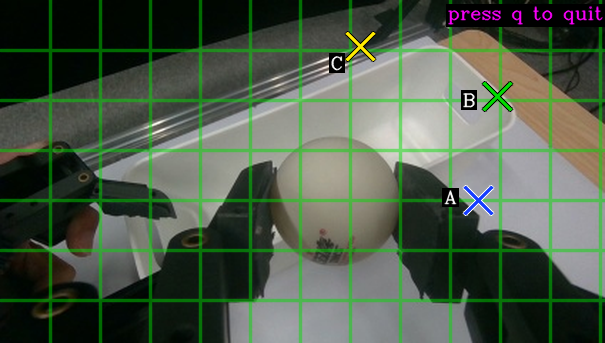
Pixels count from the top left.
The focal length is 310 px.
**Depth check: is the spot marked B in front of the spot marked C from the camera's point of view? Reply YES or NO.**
YES

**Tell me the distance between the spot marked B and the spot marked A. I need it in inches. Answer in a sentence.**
A string stretched from the spot marked B to the spot marked A would measure 4.2 in.

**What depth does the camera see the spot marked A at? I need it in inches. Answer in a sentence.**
The spot marked A sits 11.5 in from the camera.

